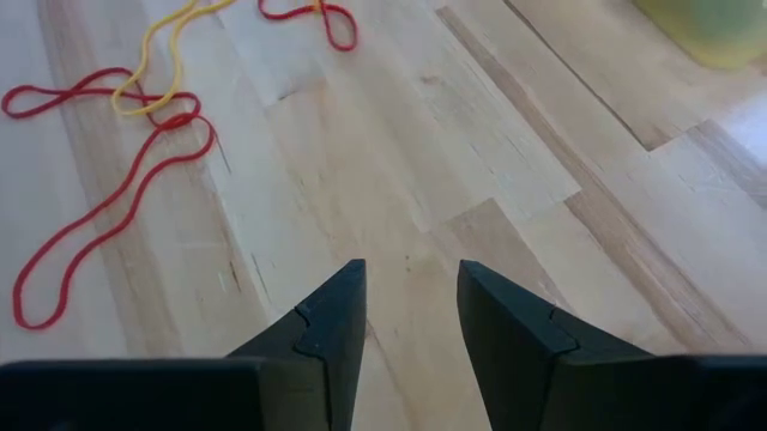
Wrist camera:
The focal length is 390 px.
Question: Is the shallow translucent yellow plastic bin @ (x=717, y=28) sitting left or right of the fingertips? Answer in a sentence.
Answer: The lateral correction needed for the shallow translucent yellow plastic bin @ (x=717, y=28) is to the right.

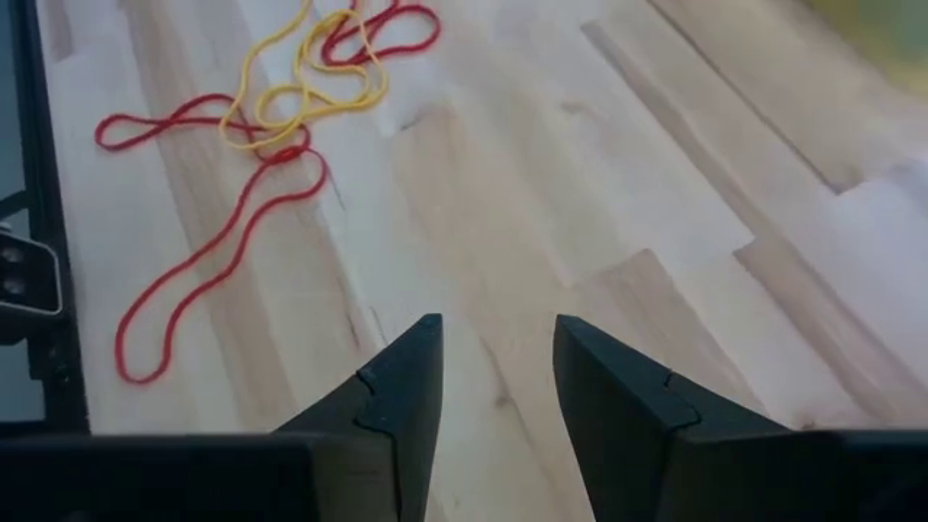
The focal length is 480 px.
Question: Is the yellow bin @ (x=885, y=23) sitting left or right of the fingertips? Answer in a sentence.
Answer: The lateral correction needed for the yellow bin @ (x=885, y=23) is to the right.

